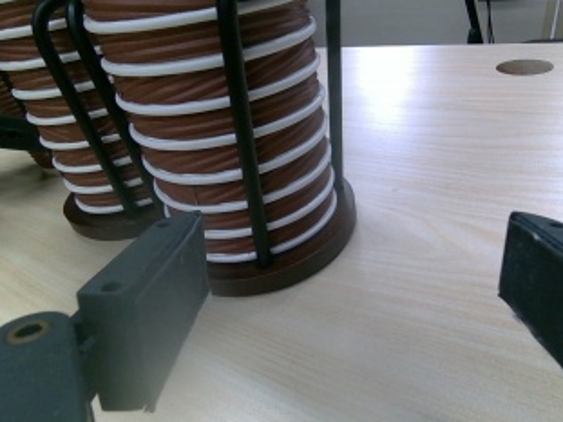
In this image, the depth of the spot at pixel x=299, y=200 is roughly 18 centimeters.
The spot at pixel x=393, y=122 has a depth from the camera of 31 centimeters.
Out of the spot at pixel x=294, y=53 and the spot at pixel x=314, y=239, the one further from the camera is the spot at pixel x=314, y=239.
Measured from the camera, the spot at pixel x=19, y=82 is 21 centimeters away.
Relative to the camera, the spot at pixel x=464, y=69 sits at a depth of 38 centimeters.
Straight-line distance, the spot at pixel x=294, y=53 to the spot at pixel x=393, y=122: 18 centimeters.
